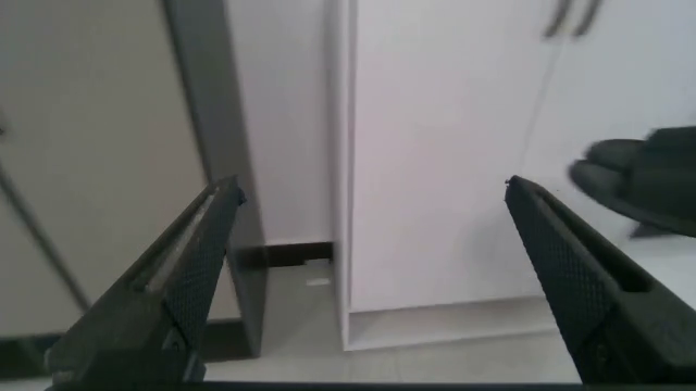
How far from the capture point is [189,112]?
39.9cm

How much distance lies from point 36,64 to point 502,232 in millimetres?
638

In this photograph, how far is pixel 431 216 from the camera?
1.764 ft

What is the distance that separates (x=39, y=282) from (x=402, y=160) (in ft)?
1.794

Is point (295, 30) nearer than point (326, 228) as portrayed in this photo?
Yes

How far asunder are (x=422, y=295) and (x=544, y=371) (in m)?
0.296

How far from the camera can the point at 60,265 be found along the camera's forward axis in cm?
49.5

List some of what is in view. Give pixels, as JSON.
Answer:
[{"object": "black slippers", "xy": [642, 179]}]

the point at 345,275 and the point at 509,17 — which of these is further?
the point at 345,275

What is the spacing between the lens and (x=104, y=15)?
334 millimetres

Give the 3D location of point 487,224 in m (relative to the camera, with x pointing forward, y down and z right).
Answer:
(0.563, 0.037, 0.222)

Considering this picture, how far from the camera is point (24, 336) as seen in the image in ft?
1.880

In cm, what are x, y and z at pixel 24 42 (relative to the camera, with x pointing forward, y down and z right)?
(33.8, -15.1, -30.9)

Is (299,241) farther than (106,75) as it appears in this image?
Yes

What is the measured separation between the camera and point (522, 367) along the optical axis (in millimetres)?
692

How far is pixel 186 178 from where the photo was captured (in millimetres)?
445

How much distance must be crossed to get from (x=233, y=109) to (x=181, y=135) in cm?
18.5

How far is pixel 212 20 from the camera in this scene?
474 mm
